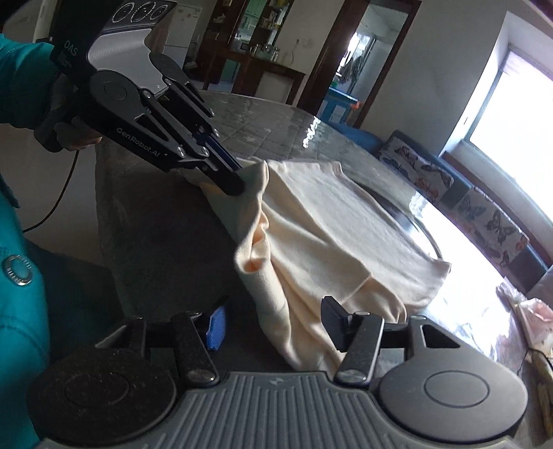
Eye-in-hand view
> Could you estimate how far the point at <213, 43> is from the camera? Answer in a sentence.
The point at <213, 43> is at a depth of 11.7 feet.
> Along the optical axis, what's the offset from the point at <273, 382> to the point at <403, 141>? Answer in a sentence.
The difference in camera distance, the point at <403, 141> minus the point at <273, 382>, is 5.7 feet.
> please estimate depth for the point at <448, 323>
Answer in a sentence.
From the viewpoint of this photo, the point at <448, 323> is 0.8 feet away.
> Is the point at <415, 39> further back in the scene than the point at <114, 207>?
Yes
